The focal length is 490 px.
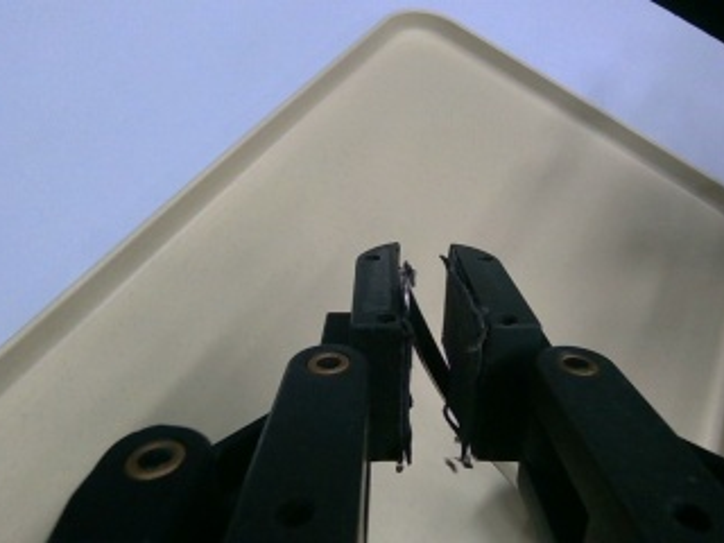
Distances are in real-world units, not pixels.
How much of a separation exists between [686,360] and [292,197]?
0.210 m

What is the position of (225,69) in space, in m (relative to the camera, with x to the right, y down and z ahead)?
(-0.075, -0.111, 0.270)

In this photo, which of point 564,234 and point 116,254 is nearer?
point 116,254

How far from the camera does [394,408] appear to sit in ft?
0.268

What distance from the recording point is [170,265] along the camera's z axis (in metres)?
0.207

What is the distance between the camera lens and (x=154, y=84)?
0.255m

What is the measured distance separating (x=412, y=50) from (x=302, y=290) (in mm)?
183

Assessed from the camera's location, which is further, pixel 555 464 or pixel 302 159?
pixel 302 159

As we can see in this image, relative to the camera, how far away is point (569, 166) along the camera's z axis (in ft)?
0.940

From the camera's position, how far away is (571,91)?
305 mm

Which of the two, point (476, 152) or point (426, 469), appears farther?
point (476, 152)

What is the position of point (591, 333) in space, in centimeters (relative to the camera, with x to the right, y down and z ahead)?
(11.1, 3.0, 23.4)

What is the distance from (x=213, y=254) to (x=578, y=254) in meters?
0.183

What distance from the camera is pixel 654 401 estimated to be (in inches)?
8.79

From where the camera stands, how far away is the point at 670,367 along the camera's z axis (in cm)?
23.4

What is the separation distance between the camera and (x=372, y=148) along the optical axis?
0.859 feet

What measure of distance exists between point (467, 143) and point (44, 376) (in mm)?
229

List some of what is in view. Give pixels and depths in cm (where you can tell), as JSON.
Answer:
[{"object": "tray", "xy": [580, 170], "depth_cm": 28.7}, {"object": "thin handle", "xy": [431, 345]}]
